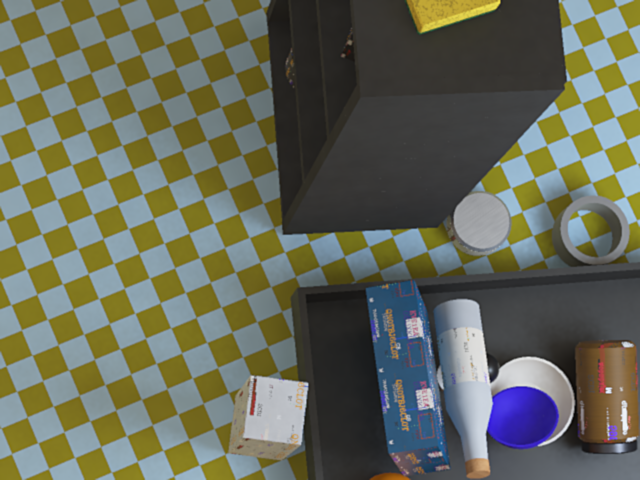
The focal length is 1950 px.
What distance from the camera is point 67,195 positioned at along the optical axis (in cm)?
261.0

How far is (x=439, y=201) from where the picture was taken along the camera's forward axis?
98.52 inches

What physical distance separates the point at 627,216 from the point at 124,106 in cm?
71.1

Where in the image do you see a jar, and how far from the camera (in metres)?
[607, 396], 2.559 metres

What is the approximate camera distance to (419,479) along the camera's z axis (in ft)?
8.507

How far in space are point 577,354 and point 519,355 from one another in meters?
0.091

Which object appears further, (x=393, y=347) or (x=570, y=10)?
(x=570, y=10)

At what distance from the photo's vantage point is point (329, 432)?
2.589 meters

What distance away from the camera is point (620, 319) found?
2.676 metres

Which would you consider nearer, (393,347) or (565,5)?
(393,347)

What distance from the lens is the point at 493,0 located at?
199.0 centimetres

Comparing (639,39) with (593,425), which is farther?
(639,39)

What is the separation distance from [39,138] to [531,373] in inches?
28.90

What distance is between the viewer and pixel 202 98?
2662 millimetres

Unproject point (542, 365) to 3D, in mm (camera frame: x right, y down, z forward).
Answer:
(298, 168, 2615)

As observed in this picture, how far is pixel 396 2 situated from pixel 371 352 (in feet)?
2.399

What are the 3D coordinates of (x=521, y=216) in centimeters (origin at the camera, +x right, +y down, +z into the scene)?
(27.8, -3.2, 269.0)

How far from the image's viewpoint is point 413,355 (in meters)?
2.416
